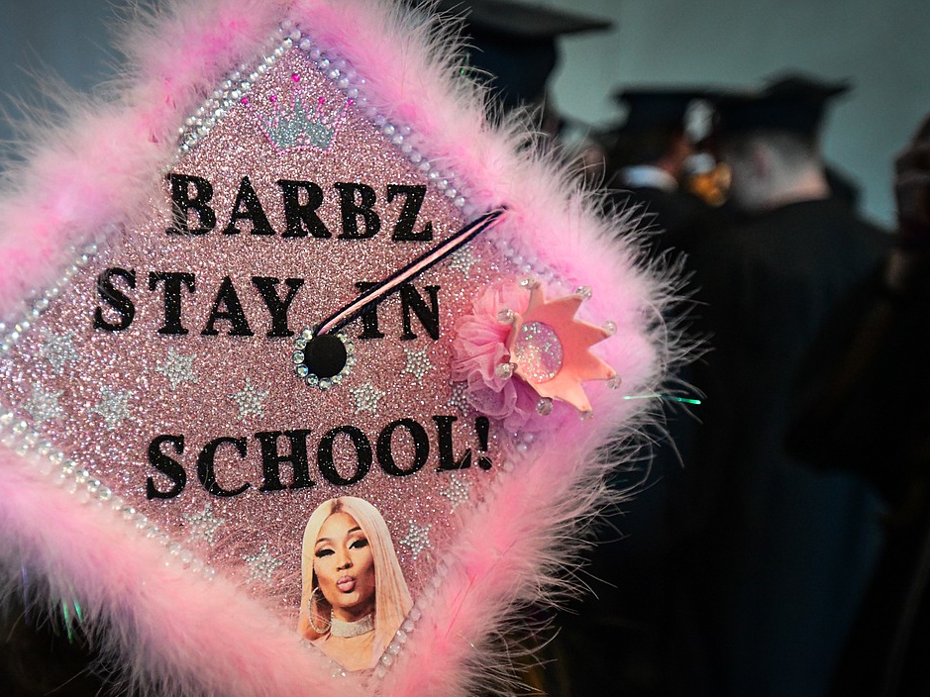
Q1. Which would the camera see as farther away: the black mortarboard in background at pixel (x=778, y=107) or the black graduation gown at pixel (x=755, y=491)?
A1. the black mortarboard in background

Q2. Which would the camera see as farther away: the surface at (x=503, y=215) or the surface at (x=912, y=56)?
A2. the surface at (x=912, y=56)

Q3. Which would the camera see as farther away: the surface at (x=845, y=68) or the surface at (x=135, y=261)?
A3. the surface at (x=845, y=68)

Q4. In the actual world, the black mortarboard in background at pixel (x=778, y=107) is how far from the black graduation gown at pixel (x=755, y=491) (meters)? Round it.
A4. about 0.8 m

